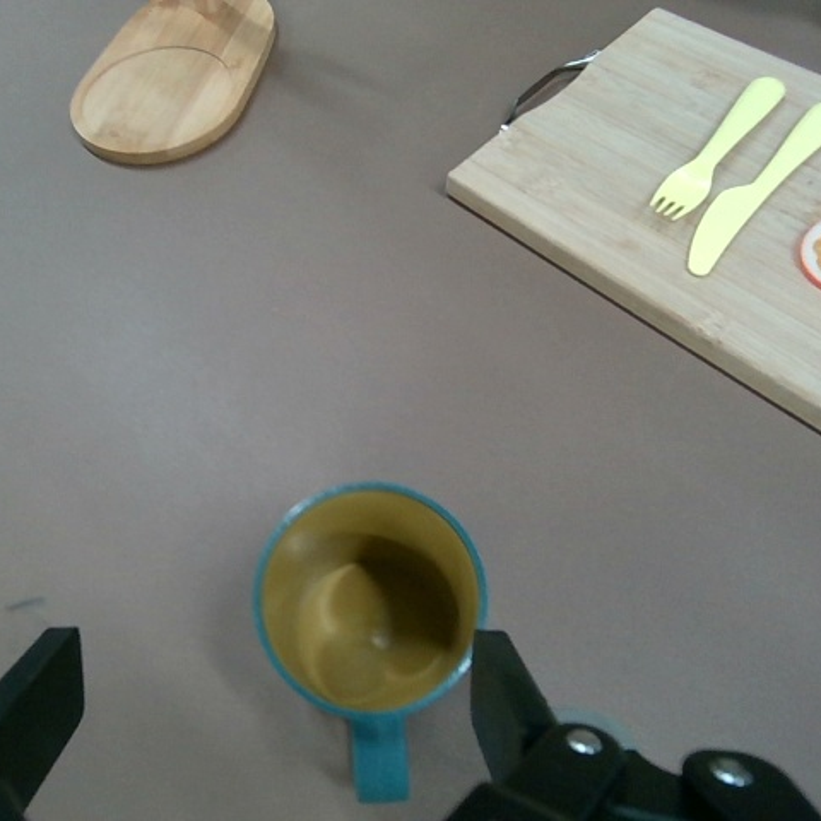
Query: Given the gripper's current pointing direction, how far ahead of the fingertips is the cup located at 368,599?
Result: 6.0 inches.
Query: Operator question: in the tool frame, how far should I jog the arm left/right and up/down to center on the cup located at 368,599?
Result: Right by 1.4 inches, then down by 1.5 inches.
